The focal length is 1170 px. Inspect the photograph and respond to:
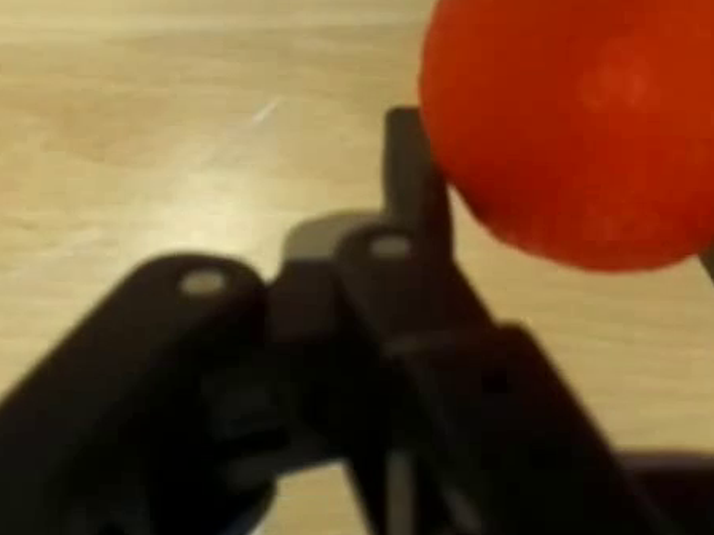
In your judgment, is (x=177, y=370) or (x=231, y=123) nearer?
(x=177, y=370)

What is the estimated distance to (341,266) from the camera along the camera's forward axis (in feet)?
0.41

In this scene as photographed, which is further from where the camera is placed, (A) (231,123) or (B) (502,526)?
(A) (231,123)

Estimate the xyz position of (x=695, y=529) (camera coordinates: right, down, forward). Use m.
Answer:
(0.025, 0.019, 0.088)

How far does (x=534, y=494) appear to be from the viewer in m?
0.08

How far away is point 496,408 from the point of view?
93 millimetres

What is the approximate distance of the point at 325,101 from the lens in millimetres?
191

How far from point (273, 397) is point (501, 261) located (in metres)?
0.10

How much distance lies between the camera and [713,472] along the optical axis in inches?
3.75

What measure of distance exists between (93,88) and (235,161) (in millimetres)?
26

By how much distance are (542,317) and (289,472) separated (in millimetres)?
99

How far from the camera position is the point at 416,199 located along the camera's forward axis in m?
0.14

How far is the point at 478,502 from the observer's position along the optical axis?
82 mm

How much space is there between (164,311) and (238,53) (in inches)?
3.20

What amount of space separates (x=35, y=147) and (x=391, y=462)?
0.11m

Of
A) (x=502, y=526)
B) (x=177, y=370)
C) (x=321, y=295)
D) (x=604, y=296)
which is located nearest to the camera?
(x=502, y=526)

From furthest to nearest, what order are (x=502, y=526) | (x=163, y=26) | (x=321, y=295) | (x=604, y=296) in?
(x=604, y=296) → (x=163, y=26) → (x=321, y=295) → (x=502, y=526)

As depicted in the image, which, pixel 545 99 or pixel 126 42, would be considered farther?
pixel 126 42

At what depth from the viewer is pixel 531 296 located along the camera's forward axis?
21.2 cm

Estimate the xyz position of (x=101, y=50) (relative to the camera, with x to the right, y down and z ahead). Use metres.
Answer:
(-0.041, -0.035, 0.188)

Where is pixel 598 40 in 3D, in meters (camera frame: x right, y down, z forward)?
(0.027, -0.025, 0.128)

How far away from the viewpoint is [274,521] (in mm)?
250

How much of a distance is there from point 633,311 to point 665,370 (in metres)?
0.02
